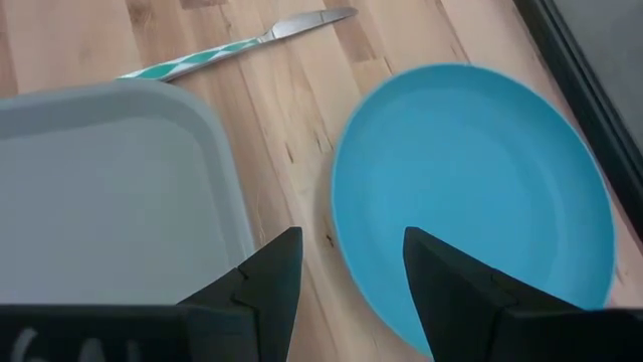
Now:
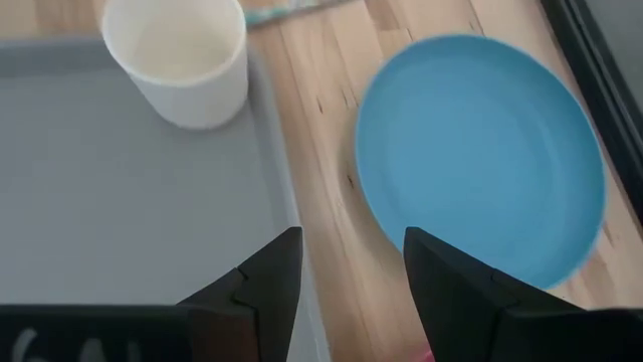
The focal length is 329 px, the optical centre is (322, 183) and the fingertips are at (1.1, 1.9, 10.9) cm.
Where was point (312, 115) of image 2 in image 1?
[281, 163]
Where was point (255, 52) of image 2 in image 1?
[207, 95]
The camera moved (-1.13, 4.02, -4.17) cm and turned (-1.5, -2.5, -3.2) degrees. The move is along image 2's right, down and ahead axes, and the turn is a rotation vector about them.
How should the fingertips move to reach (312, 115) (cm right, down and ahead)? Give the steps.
In image 1: (281, 163)
Lens distortion: small
Corrected for the turn = (281, 163) rotated by (1.5, 2.5, 3.2) degrees = (297, 153)
Disparity in y = 153 - 115 = 38 px
Pixels from centre = 153 - 183 = -30 px
Depth = (focal length · move down - pixels from centre · move ahead) / disparity = (329 · 4.02 - (-30) · (-4.17)) / 38 = (1322.58 - 125.1) / 38 = 1197.48 / 38 = 31.5 cm
Right of the camera = (x - centre x) · depth / focal length = (312 - 322) · 31.5 / 329 = -1.0 cm
Down from the camera = (y - centre y) · depth / focal length = (115 - 183) · 31.5 / 329 = -6.5 cm
From the fingertips = (right, down, depth) - fingertips = (-1.0, -6.5, 31.5) - (1.1, 1.9, 10.9) = (-2.1, -8.4, 20.6) cm
If I closed now, would that point be between the fingertips? no
